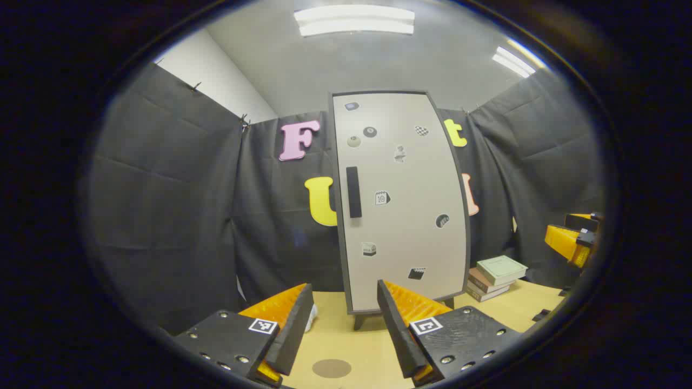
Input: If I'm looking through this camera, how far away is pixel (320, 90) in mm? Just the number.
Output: 2325
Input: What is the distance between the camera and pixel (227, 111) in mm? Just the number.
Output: 1005
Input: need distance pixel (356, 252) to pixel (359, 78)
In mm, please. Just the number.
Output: 2743
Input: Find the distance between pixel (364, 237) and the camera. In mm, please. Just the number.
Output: 469
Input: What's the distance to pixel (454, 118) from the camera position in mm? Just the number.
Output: 1037
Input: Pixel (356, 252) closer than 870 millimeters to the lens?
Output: yes
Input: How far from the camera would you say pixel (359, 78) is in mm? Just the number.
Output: 2048
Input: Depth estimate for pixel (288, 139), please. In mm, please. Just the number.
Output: 1164
